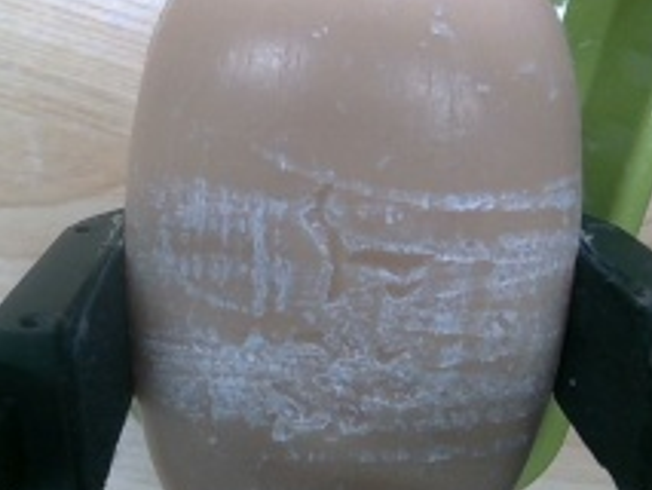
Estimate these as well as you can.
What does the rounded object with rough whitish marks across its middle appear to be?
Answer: A bar of soap
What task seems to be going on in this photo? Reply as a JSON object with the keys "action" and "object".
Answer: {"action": "gripping", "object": "bar of soap"}
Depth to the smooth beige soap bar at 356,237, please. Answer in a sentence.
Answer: The scene depth at the smooth beige soap bar at 356,237 is 7.0 centimetres.
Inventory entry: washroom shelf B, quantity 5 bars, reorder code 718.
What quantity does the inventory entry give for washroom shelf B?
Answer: 5 bars
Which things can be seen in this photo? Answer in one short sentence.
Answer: A scuffed beige bar of soap, two dark gripper jaws, a green item at the right edge and a pale wood-grain surface are in view.
